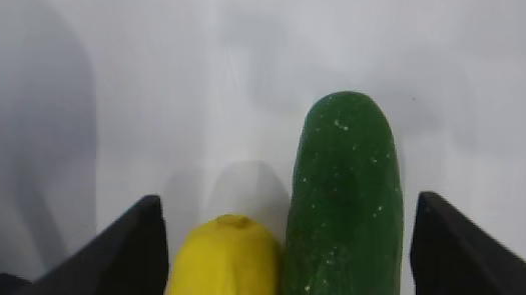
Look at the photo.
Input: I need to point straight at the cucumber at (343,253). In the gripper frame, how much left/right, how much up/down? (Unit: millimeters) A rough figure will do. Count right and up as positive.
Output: [19, -31]
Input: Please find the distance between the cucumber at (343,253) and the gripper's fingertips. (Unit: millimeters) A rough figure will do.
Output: 46
